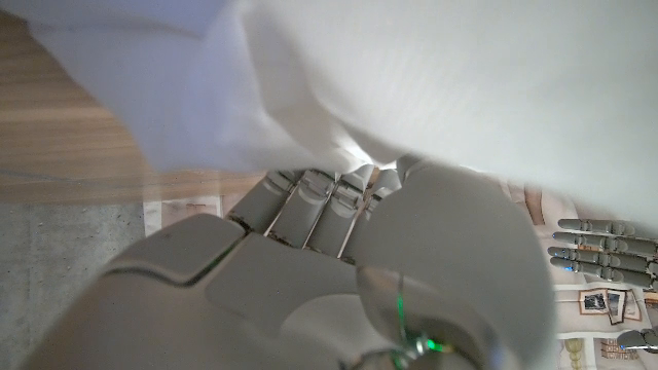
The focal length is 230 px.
Question: how far away is the spot at (78, 278) from the camera in this shot
(in cm) Round it. Number only.
Answer: 51

